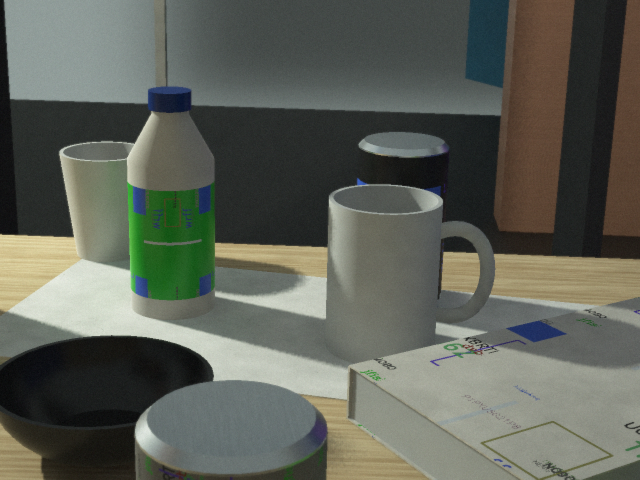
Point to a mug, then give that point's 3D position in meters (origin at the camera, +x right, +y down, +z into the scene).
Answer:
[391, 271], at (0.045, 0.020, 0.701)

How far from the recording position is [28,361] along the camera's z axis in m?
0.634

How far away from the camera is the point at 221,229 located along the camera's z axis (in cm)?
340.0

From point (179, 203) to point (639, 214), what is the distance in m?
2.846

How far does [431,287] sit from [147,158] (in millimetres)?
213

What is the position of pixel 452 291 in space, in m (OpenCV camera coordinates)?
(0.102, 0.040, 0.860)

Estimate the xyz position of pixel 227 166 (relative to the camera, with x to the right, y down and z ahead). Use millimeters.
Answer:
(-347, -275, 4167)

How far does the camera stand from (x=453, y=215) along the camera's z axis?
360.7 centimetres

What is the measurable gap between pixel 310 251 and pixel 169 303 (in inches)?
7.62

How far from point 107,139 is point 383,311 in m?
3.982

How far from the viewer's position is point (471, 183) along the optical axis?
400.9cm

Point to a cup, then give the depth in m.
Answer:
(98, 198), 0.883 m

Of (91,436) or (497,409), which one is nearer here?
(91,436)

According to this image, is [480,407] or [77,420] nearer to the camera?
[480,407]

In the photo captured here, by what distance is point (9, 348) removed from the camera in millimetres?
735

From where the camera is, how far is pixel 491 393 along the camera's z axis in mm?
607

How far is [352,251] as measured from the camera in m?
0.704

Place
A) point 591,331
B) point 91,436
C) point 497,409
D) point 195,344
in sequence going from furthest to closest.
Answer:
point 195,344
point 591,331
point 497,409
point 91,436

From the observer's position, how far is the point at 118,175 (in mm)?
880
